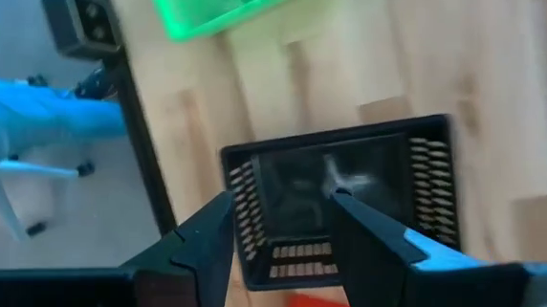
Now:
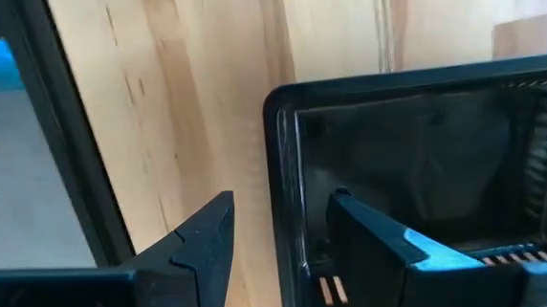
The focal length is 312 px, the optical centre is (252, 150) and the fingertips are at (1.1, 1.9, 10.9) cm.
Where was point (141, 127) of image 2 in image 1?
[181, 165]
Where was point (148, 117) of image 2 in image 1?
[185, 160]
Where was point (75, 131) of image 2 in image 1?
[153, 170]
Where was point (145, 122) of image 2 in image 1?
[183, 163]
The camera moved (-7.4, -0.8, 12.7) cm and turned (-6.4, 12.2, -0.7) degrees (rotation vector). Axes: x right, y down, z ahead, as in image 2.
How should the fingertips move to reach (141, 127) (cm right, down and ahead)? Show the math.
Match in image 1: (181, 165)
Lens distortion: small
With the camera's turn undone = (181, 165) rotated by (6.4, -12.2, 0.7) degrees = (106, 128)
Shift in x = 106 - 141 = -35 px
Pixels from centre = 106 - 252 = -146 px
Depth = (focal length · move right - pixels from centre · move ahead) / shift = (312 · (-7.4) - (-146) · 12.7) / (-35) = (-2308.8 - (-1854.2)) / (-35) = -454.6 / (-35) = 13.0 cm
Right of the camera = (x - centre x) · depth / focal length = (141 - 252) · 13.0 / 312 = -4.6 cm
Down from the camera = (y - centre y) · depth / focal length = (127 - 150) · 13.0 / 312 = -1.0 cm
From the fingertips = (right, down, depth) - fingertips = (-4.6, -1.0, 13.0) - (1.1, 1.9, 10.9) = (-5.7, -2.9, 2.1) cm
Would closing now pinch that exact spot? no
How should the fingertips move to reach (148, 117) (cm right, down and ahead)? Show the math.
Match in image 1: (185, 160)
Lens distortion: small
With the camera's turn undone = (185, 160) rotated by (6.4, -12.2, 0.7) degrees = (111, 123)
Shift in x = 111 - 148 = -37 px
Pixels from centre = 111 - 252 = -141 px
Depth = (focal length · move right - pixels from centre · move ahead) / shift = (312 · (-7.4) - (-141) · 12.7) / (-37) = (-2308.8 - (-1790.7)) / (-37) = -518.1 / (-37) = 14.0 cm
Right of the camera = (x - centre x) · depth / focal length = (148 - 252) · 14.0 / 312 = -4.7 cm
Down from the camera = (y - centre y) · depth / focal length = (117 - 150) · 14.0 / 312 = -1.5 cm
From the fingertips = (right, down, depth) - fingertips = (-4.7, -1.5, 14.0) - (1.1, 1.9, 10.9) = (-5.8, -3.4, 3.1) cm
Would closing now pinch that exact spot? no
